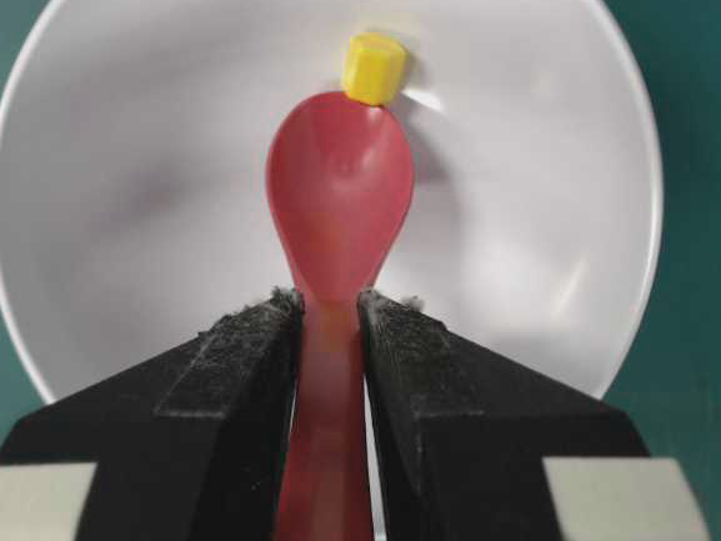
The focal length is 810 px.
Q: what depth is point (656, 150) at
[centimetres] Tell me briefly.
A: Point (656, 150) appears at a camera distance of 18.3 cm.
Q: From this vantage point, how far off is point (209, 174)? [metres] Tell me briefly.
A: Point (209, 174) sits 0.234 m from the camera.
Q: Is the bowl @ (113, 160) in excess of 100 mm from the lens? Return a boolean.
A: true
